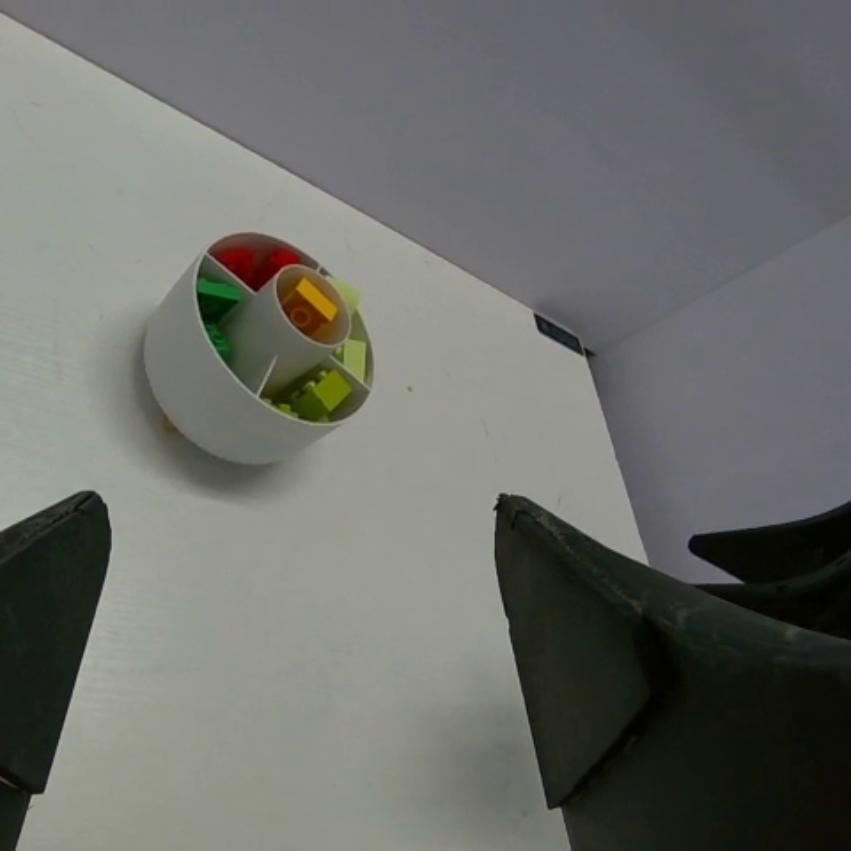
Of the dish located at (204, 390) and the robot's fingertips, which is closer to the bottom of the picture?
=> the robot's fingertips
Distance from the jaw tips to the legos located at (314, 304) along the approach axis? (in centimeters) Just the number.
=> 27.5
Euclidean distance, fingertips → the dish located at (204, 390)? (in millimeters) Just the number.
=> 299
